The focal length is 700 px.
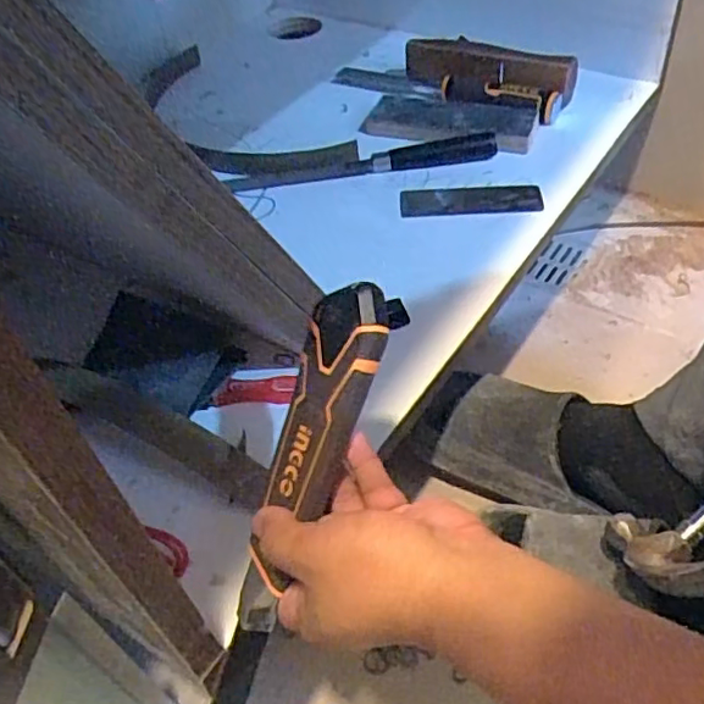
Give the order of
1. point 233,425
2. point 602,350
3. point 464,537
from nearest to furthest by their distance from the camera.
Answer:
point 464,537 < point 233,425 < point 602,350

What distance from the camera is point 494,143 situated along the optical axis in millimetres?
720

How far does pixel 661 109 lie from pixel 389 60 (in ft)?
1.104

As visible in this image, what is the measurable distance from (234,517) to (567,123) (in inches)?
22.30

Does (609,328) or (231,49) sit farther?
(231,49)

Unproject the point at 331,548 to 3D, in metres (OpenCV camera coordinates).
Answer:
(-0.009, 0.087, 0.310)

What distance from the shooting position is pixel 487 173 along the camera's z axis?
0.703m

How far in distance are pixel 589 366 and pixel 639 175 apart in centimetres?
31.5

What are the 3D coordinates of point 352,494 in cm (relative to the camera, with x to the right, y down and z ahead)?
(0.0, 7.7, 37.7)

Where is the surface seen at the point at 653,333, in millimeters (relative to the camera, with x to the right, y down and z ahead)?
(334, -20, 752)

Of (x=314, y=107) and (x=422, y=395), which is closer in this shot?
(x=422, y=395)

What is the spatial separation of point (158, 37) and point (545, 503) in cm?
75.9

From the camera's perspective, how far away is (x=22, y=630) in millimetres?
337

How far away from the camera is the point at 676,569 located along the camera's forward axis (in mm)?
388

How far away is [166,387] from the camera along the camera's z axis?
1.659 feet

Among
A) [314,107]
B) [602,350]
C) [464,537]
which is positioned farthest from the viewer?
[314,107]

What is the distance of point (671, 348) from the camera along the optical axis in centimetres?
73.3

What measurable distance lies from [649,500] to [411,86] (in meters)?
0.538

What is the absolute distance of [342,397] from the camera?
0.356m

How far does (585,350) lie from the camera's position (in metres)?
0.744

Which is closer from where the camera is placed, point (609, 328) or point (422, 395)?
point (422, 395)

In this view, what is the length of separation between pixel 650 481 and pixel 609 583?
0.345 feet

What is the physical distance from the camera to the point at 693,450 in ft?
1.665
